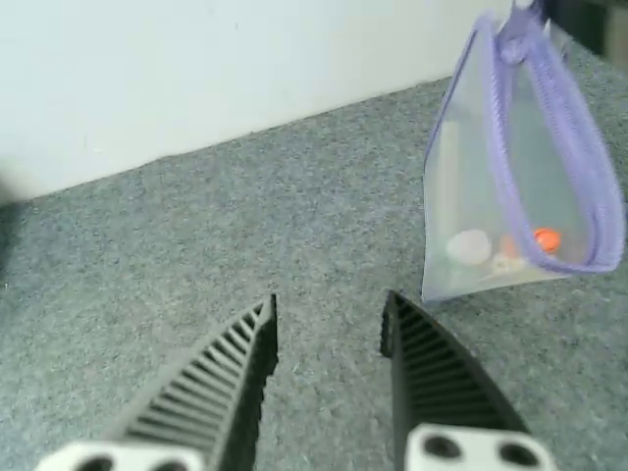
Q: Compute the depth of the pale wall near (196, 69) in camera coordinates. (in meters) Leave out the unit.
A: 0.453
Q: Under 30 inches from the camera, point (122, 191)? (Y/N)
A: Y
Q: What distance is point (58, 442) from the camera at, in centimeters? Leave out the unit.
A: 36.4
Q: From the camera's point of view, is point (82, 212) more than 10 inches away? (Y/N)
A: Y
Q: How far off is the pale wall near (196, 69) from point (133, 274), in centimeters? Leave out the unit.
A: 21.7
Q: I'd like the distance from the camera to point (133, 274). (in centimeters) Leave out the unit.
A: 44.3
